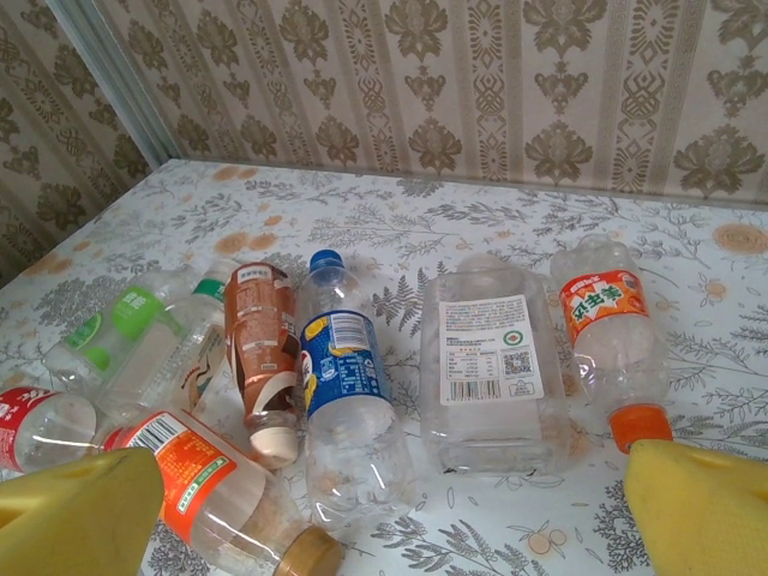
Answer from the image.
> To bring the blue-labelled bottle to the orange cap at (636, 423), should the robot move it toward the left or the right side of the image?
right
> In the image, does the gold cap at (313, 555) appear up or down from the orange cap at (636, 423)?
down
> Which is it in the photo: is the orange cap at (636, 423) to the left or to the right of the gold cap at (313, 555)?
right
